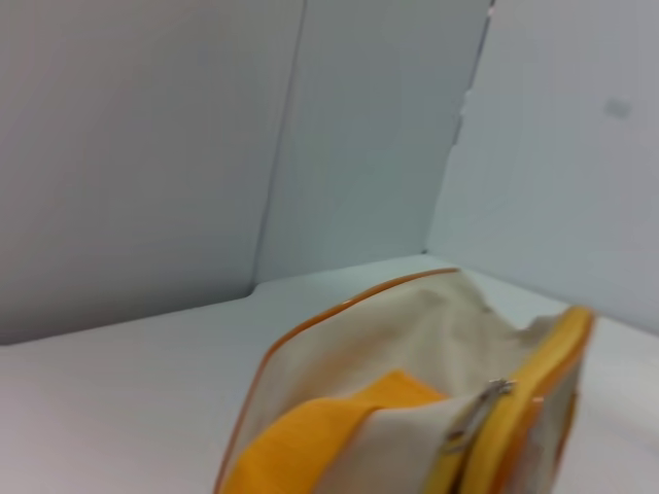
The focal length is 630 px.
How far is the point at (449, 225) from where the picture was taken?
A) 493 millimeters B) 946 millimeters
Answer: B
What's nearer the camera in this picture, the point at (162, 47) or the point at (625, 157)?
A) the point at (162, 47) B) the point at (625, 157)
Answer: A
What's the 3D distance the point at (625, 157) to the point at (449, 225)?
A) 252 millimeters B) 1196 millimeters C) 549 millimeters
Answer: A
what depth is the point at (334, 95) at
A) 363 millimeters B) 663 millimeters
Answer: B
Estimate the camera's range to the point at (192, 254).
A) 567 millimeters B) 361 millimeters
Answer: A
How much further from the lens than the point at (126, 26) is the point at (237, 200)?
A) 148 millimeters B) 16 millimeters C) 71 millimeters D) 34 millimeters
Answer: A
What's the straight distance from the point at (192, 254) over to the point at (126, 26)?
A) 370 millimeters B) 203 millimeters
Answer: B
